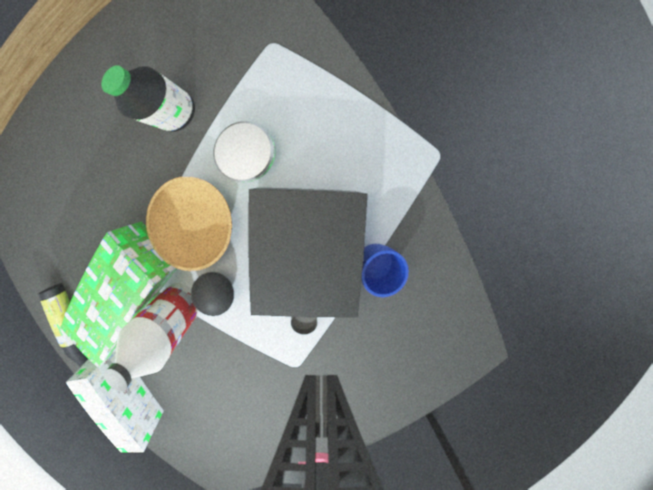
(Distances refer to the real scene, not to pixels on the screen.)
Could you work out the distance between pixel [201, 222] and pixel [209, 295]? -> 4.4 inches
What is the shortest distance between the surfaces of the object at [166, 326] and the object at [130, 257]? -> 0.2 inches
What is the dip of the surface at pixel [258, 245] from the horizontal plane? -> 0 deg
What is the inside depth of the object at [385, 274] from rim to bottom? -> 2.3 inches
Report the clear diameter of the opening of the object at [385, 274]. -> 2.4 inches
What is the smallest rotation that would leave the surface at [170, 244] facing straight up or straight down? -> 45 deg
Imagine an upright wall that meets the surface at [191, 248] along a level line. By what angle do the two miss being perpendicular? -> 35 deg
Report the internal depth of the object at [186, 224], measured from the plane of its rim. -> 1.5 inches
